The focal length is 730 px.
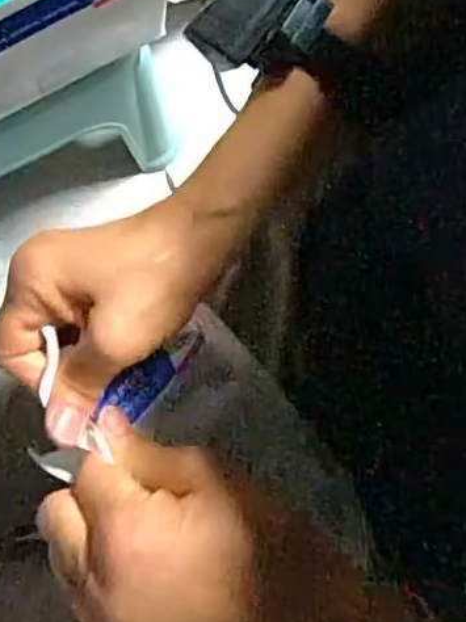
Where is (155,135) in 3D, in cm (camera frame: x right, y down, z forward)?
(-10.6, -23.9, 97.2)

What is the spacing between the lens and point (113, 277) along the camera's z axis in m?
0.312

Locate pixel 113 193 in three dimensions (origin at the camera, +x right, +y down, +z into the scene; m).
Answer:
(-0.167, -0.163, 0.996)

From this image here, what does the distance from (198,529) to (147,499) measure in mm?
22

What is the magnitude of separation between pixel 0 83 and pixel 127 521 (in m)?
0.457

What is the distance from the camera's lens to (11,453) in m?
0.522

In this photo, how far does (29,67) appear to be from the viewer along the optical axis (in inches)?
24.14

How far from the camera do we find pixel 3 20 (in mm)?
528

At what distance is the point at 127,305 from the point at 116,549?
93 mm

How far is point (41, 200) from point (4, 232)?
0.068 metres

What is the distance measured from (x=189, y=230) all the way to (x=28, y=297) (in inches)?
3.09

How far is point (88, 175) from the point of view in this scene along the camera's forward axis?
0.989 m

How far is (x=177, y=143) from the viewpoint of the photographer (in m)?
0.980

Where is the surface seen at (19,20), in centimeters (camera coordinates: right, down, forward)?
(-17.1, -23.1, 53.9)

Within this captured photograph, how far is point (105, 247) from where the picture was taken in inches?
12.78

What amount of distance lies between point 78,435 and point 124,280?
7.2 centimetres

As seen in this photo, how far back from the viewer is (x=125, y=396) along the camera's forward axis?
35.9cm

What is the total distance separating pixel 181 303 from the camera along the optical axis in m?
0.321
